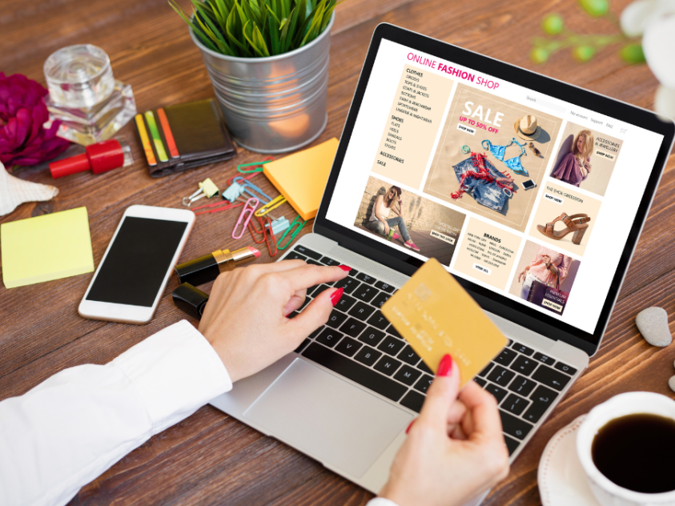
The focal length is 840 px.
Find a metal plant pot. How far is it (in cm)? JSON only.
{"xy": [272, 94], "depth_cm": 87.1}
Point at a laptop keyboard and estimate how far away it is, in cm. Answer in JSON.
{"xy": [403, 367], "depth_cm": 74.0}
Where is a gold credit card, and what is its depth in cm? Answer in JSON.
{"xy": [443, 321], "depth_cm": 62.4}
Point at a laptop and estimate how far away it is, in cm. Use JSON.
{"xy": [482, 222], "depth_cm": 75.8}
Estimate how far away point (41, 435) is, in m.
0.67
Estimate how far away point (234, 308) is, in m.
0.74
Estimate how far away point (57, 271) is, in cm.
84.1
